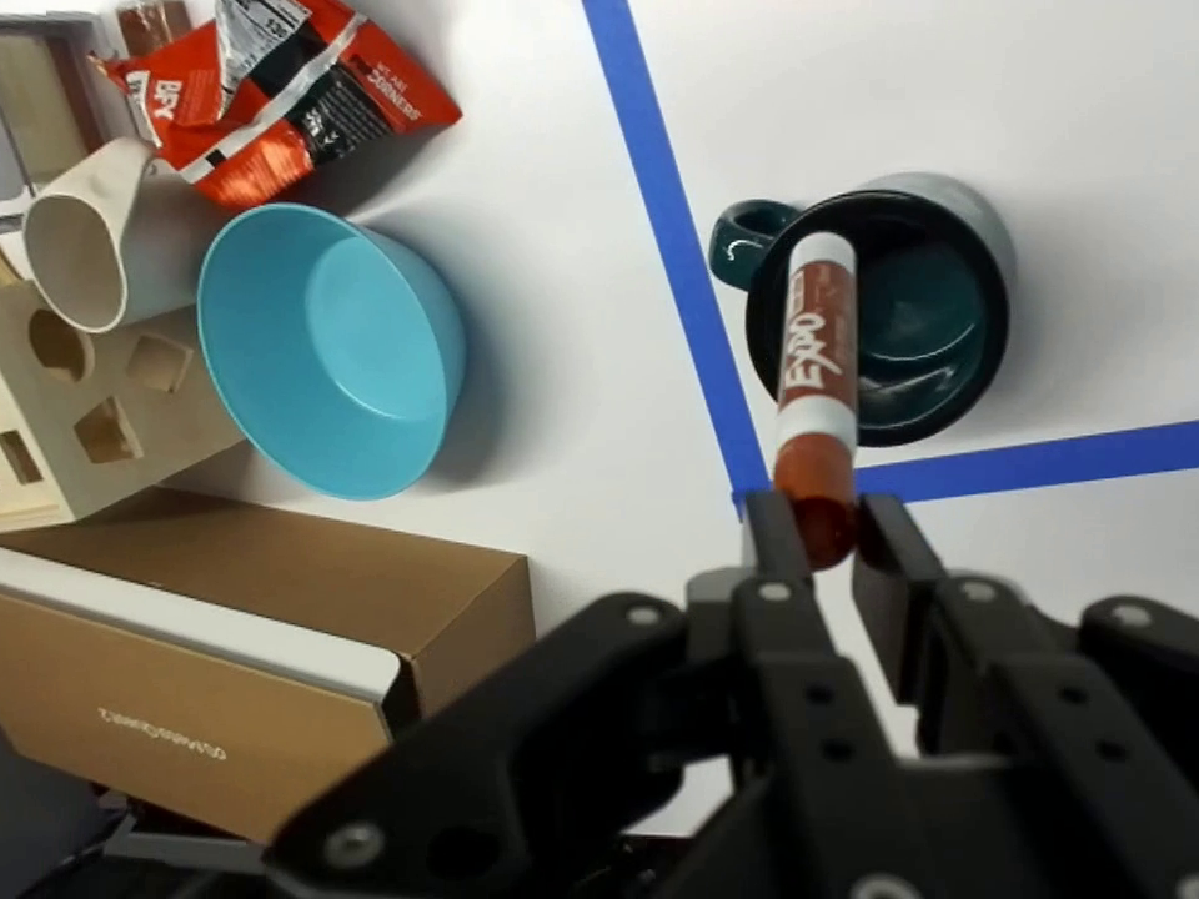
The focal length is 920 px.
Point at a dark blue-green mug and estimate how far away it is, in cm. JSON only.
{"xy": [948, 304], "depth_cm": 41.5}
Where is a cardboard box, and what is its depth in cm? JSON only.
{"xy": [221, 738], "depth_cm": 57.7}
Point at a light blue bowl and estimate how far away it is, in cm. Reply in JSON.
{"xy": [326, 310], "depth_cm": 58.6}
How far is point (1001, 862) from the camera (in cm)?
8.3
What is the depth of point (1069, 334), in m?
0.420
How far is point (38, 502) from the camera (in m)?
0.560
